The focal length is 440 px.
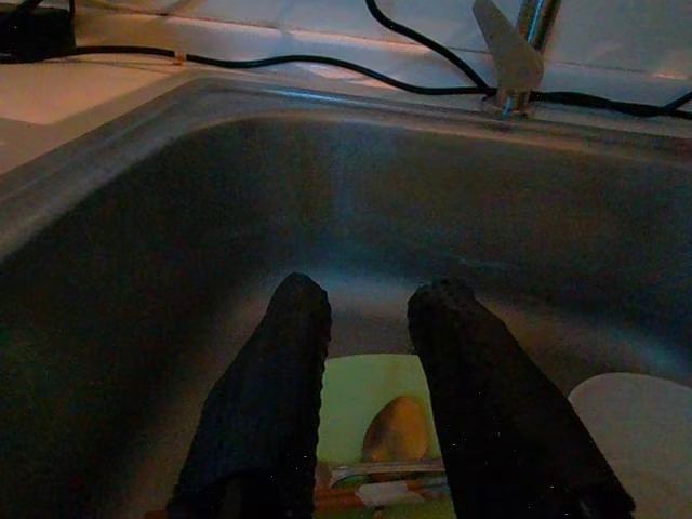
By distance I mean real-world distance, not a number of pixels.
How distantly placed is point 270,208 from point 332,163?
6.1cm

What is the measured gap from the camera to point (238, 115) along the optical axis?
0.313 m

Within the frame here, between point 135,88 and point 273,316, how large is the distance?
330 millimetres

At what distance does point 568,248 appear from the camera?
1.155 ft

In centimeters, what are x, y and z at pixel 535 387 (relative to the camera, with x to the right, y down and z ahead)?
(2.8, 2.0, 6.2)

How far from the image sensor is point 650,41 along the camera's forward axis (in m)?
0.366

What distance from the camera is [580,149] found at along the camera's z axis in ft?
1.048

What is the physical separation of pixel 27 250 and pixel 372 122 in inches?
9.47

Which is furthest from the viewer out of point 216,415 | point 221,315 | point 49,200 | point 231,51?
point 231,51

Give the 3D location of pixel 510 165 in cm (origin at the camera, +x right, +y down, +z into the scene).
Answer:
(12.7, -6.7, 33.1)

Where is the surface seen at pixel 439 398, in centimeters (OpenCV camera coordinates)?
(1.7, 2.7, 8.0)

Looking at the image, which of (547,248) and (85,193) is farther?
(547,248)

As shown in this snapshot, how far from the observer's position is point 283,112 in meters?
0.327

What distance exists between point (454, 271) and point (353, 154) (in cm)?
13.7

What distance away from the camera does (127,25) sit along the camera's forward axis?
1.333 ft

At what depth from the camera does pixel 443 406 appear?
7.8 centimetres

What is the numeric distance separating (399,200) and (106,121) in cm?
21.8

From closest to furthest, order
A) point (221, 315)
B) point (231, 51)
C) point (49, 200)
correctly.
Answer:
point (49, 200) < point (221, 315) < point (231, 51)

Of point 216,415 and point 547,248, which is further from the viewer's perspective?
point 547,248

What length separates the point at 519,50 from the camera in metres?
0.306

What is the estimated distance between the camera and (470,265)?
375 millimetres

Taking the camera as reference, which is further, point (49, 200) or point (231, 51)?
point (231, 51)

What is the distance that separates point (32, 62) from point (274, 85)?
212mm
